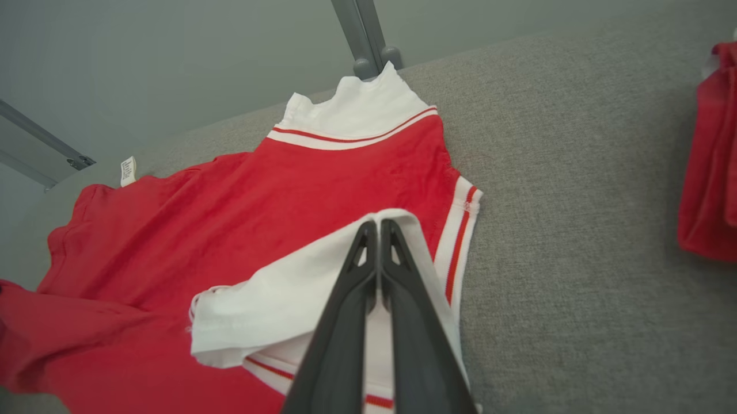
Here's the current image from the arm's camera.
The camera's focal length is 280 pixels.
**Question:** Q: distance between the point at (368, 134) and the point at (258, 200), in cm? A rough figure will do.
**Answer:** Estimated: 9 centimetres.

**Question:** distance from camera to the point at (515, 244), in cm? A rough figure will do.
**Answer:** I'd say 14 centimetres.

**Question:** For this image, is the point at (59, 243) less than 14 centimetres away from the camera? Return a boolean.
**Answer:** False

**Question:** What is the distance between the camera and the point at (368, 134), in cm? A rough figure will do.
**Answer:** 21 centimetres.

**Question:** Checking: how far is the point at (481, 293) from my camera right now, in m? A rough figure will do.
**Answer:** It's 0.14 metres away.

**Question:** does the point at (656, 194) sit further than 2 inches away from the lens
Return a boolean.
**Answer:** True

